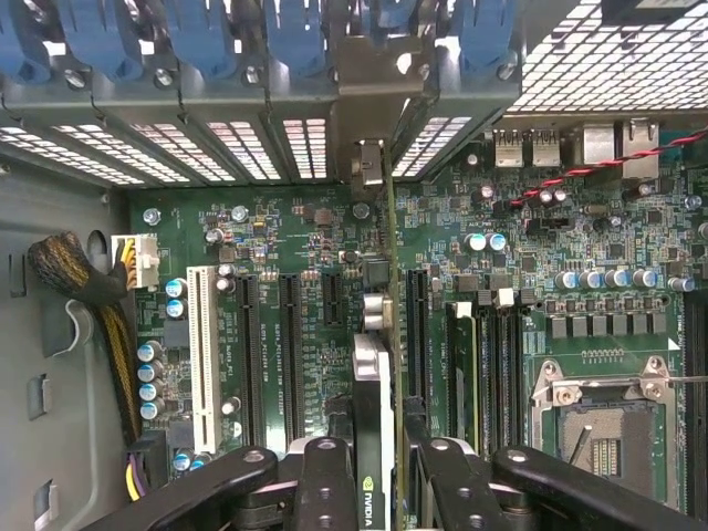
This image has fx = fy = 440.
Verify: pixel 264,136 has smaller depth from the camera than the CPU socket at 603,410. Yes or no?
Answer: Yes.
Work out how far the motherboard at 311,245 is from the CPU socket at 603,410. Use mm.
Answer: About 169mm.
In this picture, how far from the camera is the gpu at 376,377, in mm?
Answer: I'd say 138mm.
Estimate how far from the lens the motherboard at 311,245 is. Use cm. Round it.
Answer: 21cm from the camera.
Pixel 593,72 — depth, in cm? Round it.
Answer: 14cm or so.
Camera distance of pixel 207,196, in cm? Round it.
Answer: Roughly 21cm.
